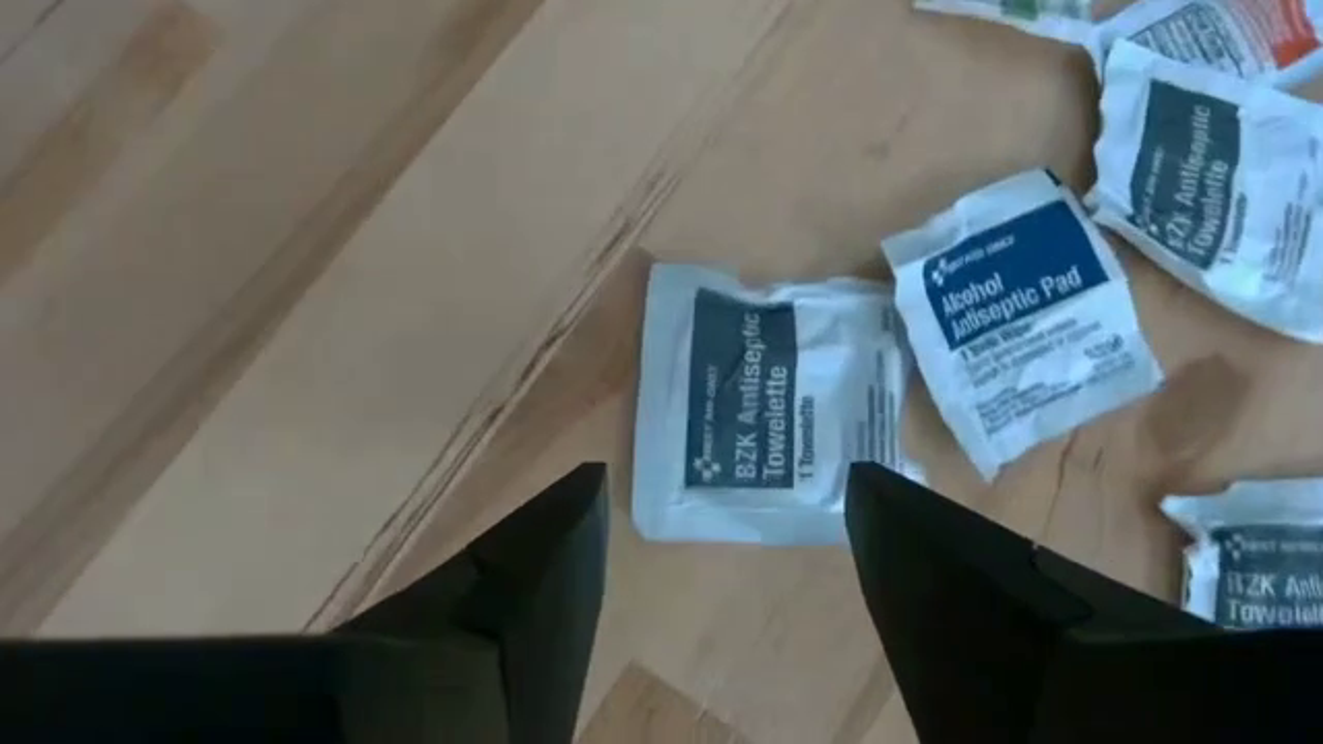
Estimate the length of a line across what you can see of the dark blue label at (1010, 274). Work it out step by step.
True size ≈ 1.8 cm
Endpoints: (991, 230), (1028, 313)
Apparent size = √((1028 − 991)² + (313 − 230)²) = 91 px
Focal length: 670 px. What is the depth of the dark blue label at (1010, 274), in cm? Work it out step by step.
Depth = focal length × true size ÷ apparent size = 670 × 1.8 ÷ 91 = 13.3 cm
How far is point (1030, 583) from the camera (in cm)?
6.5
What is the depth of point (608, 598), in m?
0.12
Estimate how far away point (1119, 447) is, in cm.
13.1
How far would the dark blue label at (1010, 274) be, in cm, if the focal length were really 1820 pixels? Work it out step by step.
Depth = focal length × true size ÷ apparent size = 1820 × 1.8 ÷ 91 = 36.0 cm
